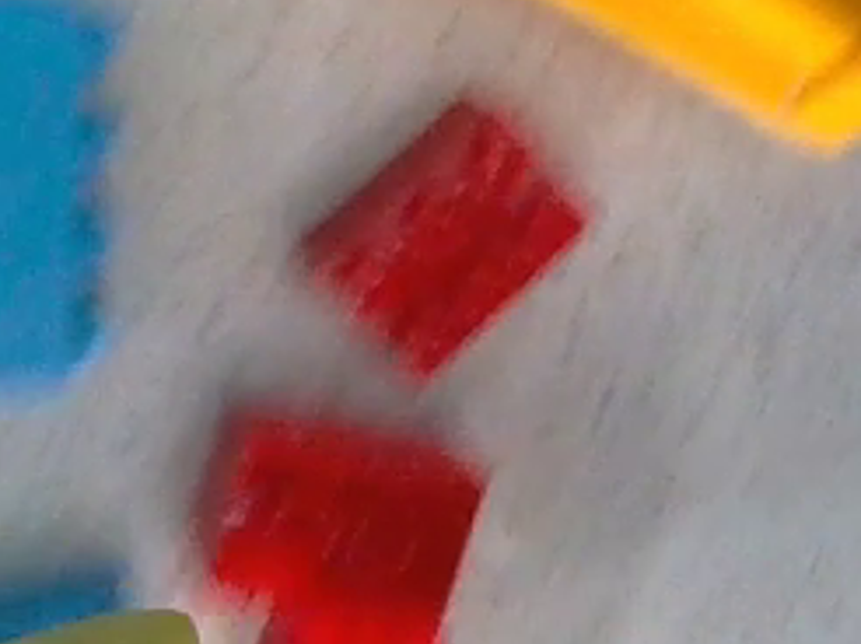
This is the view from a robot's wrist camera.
Quick question, how long is one of the red legos?
1.9 inches
How wide does one of the red legos measure?
1.3 inches
What's the camera depth reading for the red legos?
9.8 inches
